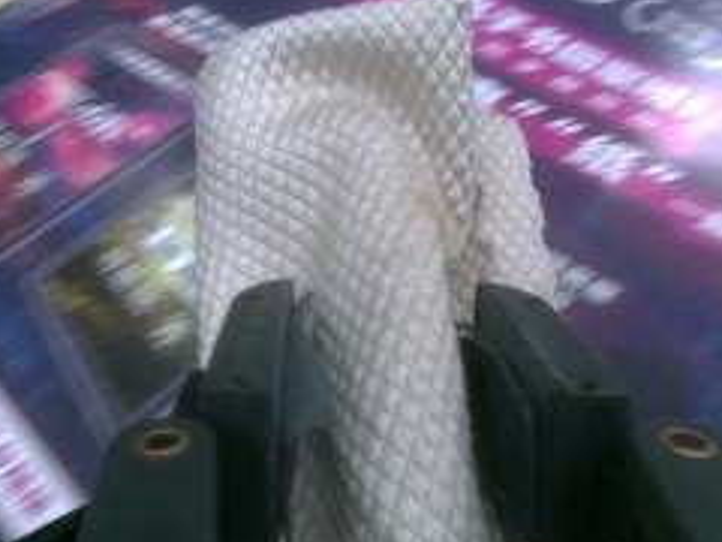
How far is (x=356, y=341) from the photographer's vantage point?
0.084m

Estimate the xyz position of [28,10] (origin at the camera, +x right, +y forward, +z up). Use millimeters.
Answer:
(-85, 163, 66)

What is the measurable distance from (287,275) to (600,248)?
6.9 cm

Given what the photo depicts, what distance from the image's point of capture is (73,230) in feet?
0.424

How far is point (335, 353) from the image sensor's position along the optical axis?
85 millimetres

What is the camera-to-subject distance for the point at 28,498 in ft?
0.332

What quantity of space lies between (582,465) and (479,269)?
38 mm

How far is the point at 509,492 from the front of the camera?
7.6 cm

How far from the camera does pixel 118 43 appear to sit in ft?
0.519

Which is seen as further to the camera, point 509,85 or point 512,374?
point 509,85

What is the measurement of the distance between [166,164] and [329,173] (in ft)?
0.188

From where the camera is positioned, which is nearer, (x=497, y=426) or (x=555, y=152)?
(x=497, y=426)

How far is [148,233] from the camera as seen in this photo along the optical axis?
0.425ft

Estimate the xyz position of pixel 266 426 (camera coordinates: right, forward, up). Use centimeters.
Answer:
(-1.0, 6.7, -1.6)

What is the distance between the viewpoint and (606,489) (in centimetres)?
6.9

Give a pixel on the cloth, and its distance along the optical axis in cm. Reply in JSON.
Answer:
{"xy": [365, 158], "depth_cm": 9.5}

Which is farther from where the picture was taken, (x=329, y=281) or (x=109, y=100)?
(x=109, y=100)
